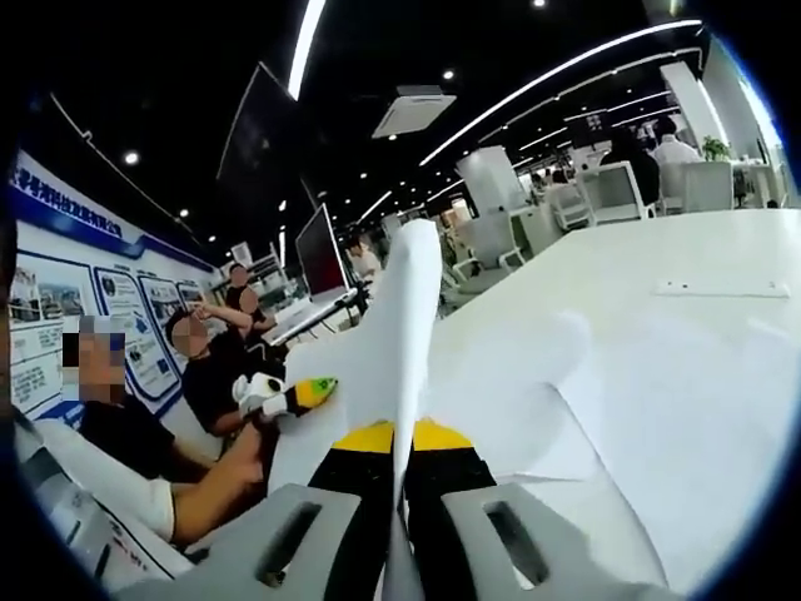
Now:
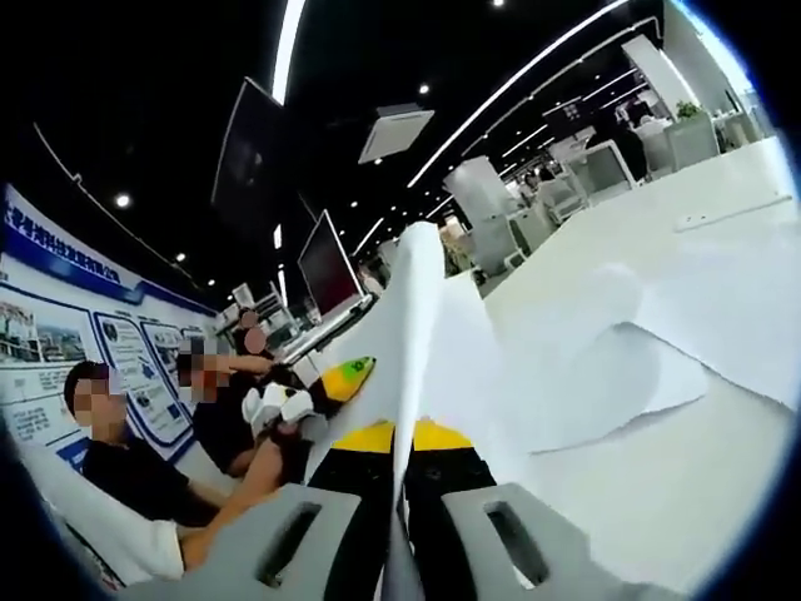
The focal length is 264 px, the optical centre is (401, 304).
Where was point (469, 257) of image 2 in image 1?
[468, 247]
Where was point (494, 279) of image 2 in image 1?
[486, 276]
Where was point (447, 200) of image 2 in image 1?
[457, 183]
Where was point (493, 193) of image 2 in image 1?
[504, 185]
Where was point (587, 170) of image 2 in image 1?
[597, 185]
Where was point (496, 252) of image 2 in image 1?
[494, 247]
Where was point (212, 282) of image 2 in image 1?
[212, 238]
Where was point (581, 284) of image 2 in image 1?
[539, 325]
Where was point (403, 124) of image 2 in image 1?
[422, 106]
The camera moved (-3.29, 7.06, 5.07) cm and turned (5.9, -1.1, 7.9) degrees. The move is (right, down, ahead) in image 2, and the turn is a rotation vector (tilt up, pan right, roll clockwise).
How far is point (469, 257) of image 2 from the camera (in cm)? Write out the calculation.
Same point in image 1: (468, 247)
Lens distortion: small
With the camera's turn undone = (468, 247) rotated by (-5.9, 1.1, -7.9) degrees = (466, 266)
Disparity in y = 266 − 257 = 9 px, too small to triangulate
Depth ≈ 254.8 cm
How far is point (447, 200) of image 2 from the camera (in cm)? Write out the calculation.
Same point in image 1: (457, 183)
Lens distortion: too large to triangulate
Depth ≈ 571.5 cm
